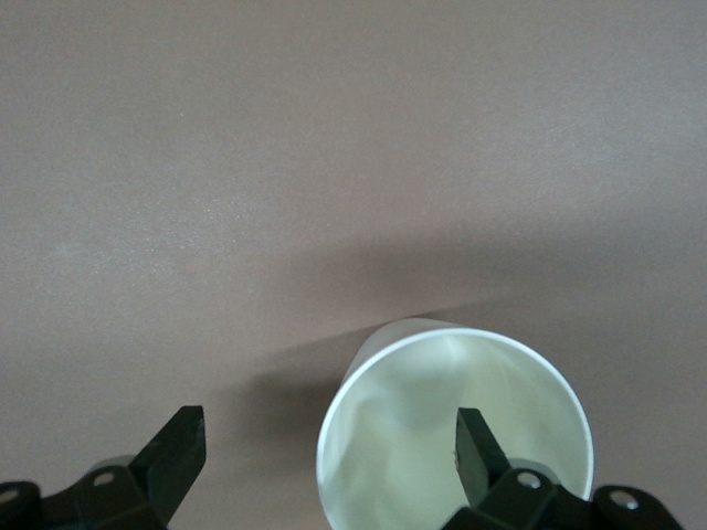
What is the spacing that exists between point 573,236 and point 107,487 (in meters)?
0.20

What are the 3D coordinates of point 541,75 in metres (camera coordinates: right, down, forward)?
(0.086, -0.090, 0.198)

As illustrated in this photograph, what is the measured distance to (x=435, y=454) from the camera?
0.19 m

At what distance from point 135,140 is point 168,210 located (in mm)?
34

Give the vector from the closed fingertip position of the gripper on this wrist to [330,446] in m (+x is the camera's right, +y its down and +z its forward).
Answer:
(0.001, 0.003, -0.008)

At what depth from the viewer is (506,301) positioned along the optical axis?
0.20m

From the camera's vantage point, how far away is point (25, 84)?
0.612ft

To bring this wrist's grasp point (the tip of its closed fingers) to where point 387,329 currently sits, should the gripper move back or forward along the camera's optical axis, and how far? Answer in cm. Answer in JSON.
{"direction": "forward", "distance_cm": 2.1}

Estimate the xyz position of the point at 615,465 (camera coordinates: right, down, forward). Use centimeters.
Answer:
(12.7, 9.6, 20.8)

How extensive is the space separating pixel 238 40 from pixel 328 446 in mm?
175

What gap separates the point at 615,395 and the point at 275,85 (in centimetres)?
21.8

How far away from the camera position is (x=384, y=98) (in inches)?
7.66

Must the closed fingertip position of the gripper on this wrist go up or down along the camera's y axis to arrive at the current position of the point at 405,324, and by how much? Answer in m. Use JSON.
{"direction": "up", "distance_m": 0.039}

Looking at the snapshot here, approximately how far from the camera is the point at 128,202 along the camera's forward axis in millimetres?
191

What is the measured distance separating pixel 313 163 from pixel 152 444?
0.419ft

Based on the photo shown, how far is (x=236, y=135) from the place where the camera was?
0.630ft

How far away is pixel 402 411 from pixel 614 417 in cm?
10.5

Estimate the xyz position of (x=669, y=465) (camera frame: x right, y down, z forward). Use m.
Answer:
(0.154, 0.096, 0.209)

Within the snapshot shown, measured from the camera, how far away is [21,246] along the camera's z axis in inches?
7.47

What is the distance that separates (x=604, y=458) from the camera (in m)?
0.21

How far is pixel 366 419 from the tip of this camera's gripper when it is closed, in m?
0.03

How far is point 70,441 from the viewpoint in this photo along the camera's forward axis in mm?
195
